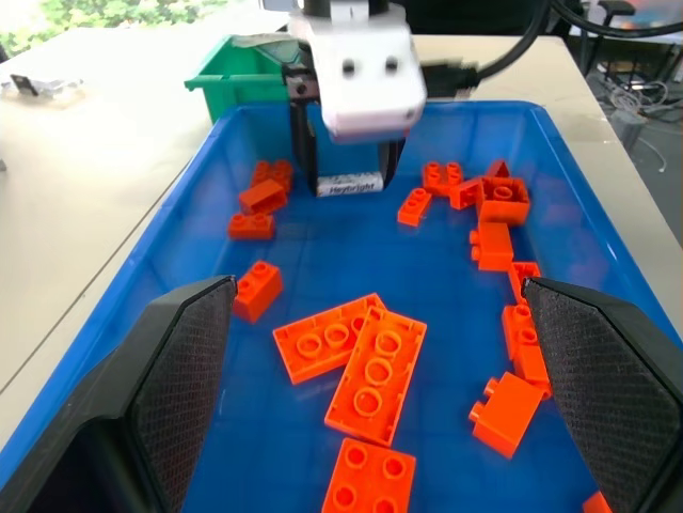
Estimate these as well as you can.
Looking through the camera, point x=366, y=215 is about 30.0 cm away.
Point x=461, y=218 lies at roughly 29.3 cm from the camera.
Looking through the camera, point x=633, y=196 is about 31.7 cm away.
